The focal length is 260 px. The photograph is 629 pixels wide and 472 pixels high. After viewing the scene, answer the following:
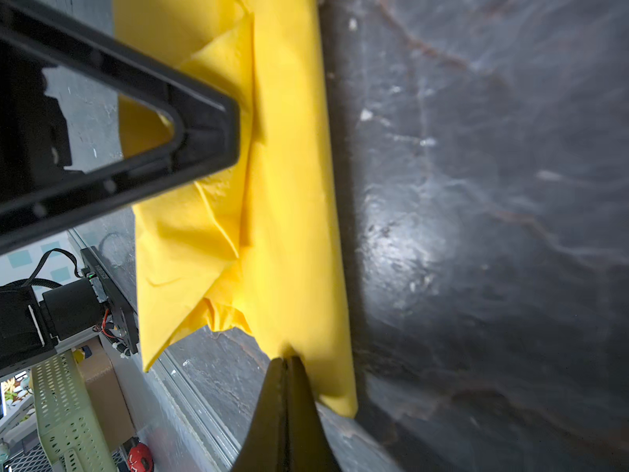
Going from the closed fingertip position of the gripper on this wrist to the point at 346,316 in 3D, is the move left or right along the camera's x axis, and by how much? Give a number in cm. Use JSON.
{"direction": "right", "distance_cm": 2.0}

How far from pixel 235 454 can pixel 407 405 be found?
167 millimetres

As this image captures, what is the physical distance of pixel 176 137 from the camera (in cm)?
6.1

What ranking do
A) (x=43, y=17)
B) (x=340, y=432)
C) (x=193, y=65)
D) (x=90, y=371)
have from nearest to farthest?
1. (x=43, y=17)
2. (x=193, y=65)
3. (x=340, y=432)
4. (x=90, y=371)

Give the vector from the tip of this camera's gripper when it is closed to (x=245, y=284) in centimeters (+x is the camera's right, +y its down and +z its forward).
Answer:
(-1.5, -3.0, 0.2)

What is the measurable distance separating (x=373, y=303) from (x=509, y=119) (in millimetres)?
47

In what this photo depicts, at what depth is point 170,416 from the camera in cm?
29.2

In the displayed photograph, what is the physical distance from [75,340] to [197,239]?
0.36m

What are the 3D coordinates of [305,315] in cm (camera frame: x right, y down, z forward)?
(-0.3, 2.2, 8.1)

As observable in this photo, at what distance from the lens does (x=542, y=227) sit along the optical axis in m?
0.05

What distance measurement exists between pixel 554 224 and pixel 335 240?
4.1cm

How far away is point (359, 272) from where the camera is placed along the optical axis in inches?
2.89

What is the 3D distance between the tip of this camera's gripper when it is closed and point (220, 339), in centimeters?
6.5

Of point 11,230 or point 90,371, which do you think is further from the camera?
point 90,371

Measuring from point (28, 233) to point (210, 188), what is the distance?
43 mm

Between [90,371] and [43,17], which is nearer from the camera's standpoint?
[43,17]

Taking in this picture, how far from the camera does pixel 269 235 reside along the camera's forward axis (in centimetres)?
8.1

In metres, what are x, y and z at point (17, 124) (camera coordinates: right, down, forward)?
(-0.081, -0.028, 0.063)

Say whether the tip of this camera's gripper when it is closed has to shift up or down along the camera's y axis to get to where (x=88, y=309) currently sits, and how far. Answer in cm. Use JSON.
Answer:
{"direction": "down", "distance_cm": 4.1}

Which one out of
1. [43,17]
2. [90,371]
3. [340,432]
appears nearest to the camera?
[43,17]

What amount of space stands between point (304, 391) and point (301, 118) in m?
0.07

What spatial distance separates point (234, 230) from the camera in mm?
84

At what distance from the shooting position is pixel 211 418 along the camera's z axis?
198 mm

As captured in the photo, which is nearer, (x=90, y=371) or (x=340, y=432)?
(x=340, y=432)

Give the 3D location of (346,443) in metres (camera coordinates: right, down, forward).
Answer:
(0.011, 0.069, 0.099)

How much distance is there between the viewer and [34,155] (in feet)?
0.22

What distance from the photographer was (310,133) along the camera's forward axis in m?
0.06
